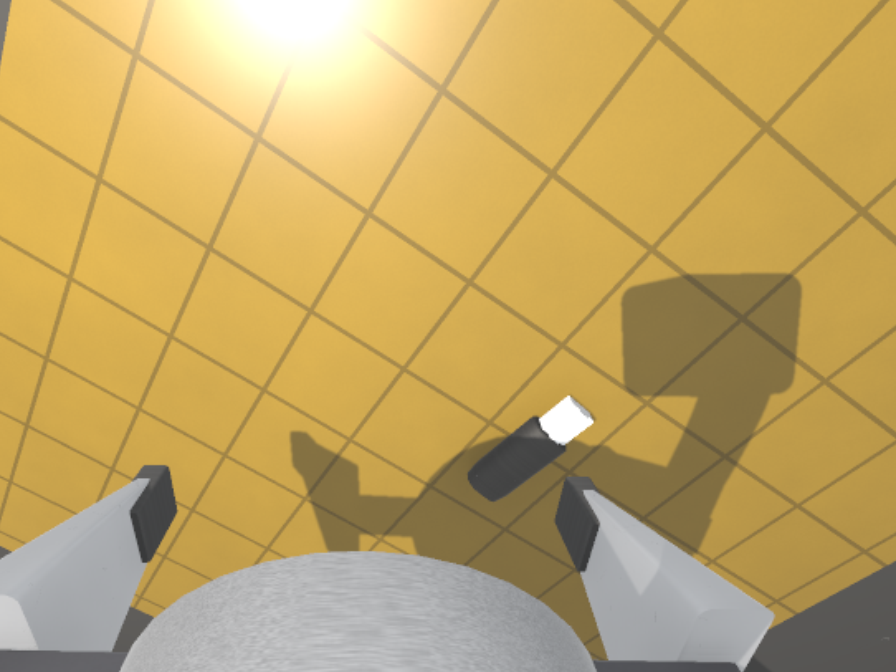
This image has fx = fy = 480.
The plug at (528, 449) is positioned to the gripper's right.
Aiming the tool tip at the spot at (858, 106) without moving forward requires 13.8 cm right and 9.8 cm up.
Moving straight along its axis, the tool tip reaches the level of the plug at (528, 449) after 4.6 cm.
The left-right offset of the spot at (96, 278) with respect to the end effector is 10.5 cm left.
